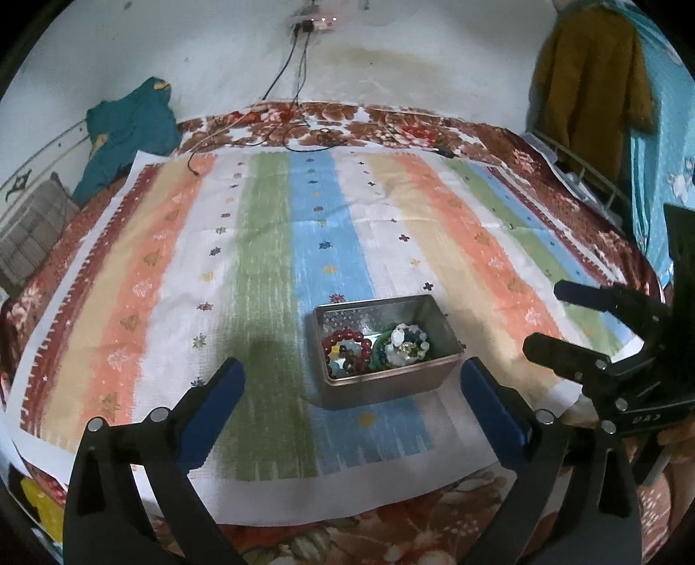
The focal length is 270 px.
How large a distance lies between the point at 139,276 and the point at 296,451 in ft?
1.24

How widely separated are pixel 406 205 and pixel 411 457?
487 mm

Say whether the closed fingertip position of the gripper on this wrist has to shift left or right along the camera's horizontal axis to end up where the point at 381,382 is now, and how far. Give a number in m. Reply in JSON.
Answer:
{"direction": "right", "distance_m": 0.027}

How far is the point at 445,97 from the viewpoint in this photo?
945mm

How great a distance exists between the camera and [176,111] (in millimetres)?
763

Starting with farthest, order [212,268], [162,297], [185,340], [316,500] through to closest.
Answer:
[212,268], [162,297], [185,340], [316,500]

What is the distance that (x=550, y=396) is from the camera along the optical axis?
0.28 meters

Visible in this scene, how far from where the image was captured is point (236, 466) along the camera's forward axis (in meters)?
0.20

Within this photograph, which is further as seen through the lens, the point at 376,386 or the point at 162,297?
the point at 162,297

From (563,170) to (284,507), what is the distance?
154.3 centimetres

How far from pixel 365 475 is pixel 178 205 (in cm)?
60.6

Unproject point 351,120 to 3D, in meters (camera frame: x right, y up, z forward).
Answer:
(-0.004, 0.645, 0.891)

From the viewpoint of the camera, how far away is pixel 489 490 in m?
0.18

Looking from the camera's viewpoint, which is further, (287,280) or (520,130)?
(520,130)

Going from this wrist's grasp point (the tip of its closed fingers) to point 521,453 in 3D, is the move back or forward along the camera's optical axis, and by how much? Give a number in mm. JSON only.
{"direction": "back", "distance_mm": 75}

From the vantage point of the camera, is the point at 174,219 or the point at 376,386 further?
the point at 174,219

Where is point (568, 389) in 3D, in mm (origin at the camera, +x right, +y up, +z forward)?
(331, -157, 286)

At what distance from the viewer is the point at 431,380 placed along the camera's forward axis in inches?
10.33

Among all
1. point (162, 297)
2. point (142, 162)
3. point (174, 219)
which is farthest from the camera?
point (142, 162)

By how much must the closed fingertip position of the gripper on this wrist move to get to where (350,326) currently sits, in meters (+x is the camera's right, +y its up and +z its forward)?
(-0.002, -0.012, 0.184)

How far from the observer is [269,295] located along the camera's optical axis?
1.171ft

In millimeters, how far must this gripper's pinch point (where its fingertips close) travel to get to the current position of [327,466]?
154

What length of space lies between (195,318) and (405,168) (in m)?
0.66

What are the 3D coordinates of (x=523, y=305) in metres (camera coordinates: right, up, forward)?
(0.302, -0.034, 0.402)

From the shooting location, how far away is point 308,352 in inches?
12.07

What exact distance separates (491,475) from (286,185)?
0.64 meters

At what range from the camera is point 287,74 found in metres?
0.79
